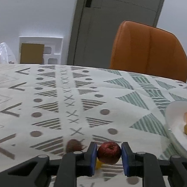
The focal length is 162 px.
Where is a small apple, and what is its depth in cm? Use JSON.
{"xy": [109, 153], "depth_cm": 13.0}
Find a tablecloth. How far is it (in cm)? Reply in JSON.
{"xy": [3, 101], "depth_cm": 26.1}
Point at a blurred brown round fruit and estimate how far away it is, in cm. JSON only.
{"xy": [73, 146], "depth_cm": 20.4}
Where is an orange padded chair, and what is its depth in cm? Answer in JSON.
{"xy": [149, 51], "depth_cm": 77.3}
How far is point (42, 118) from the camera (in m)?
0.252
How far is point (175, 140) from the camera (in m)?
0.236
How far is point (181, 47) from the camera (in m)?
0.783
